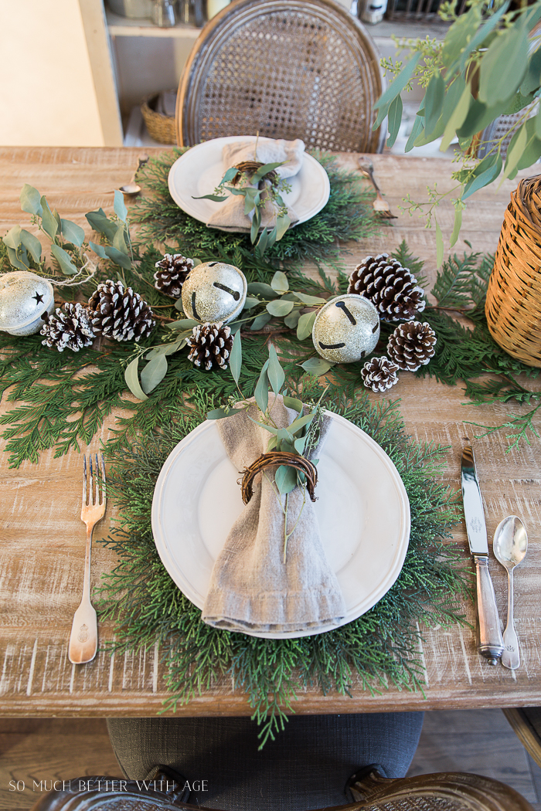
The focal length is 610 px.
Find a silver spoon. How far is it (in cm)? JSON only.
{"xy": [510, 558], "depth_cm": 67.3}
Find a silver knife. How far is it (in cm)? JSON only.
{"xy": [480, 558], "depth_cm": 67.0}
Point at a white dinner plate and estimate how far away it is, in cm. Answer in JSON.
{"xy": [339, 512], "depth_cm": 67.4}
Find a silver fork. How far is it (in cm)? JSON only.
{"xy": [86, 609], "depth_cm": 62.2}
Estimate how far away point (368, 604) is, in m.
0.607
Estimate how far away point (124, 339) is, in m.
0.801
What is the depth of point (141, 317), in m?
0.793
